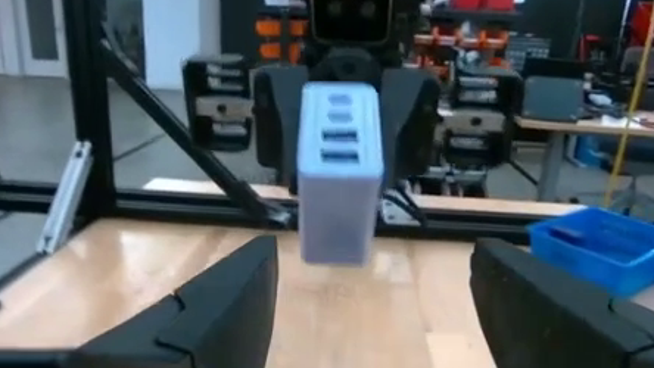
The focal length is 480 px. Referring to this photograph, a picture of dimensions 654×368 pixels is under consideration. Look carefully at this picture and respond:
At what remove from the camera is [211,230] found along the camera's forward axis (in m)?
0.64

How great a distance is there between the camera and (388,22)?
25.7 centimetres

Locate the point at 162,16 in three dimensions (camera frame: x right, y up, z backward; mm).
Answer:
(-1665, 1697, -4763)

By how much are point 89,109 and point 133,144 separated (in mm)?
3219

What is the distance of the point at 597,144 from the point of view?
11.082 feet

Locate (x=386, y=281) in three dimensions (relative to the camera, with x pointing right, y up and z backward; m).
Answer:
(0.066, -0.108, -0.529)

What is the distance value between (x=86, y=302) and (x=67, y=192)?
0.621 ft

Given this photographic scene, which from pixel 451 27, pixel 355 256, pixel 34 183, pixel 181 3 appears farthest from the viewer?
pixel 181 3

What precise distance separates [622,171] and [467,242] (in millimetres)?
2808

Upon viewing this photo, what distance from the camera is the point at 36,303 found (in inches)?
17.89

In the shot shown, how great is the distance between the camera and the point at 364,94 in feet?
0.59

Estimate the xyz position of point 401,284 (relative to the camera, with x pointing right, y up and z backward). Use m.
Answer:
(0.081, -0.110, -0.523)

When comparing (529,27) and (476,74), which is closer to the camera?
(476,74)

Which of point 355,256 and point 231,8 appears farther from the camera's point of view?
point 231,8

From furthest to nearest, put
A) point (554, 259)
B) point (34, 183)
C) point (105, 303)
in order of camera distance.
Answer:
1. point (34, 183)
2. point (554, 259)
3. point (105, 303)

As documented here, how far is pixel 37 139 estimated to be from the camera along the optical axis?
3292 millimetres

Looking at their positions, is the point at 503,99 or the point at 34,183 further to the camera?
the point at 34,183

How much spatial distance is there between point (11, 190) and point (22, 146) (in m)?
2.90

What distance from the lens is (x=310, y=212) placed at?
167 millimetres

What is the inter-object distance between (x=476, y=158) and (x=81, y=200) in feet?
1.81

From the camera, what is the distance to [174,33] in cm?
479.9

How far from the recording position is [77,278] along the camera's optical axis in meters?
0.50

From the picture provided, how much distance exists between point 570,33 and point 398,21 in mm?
4556
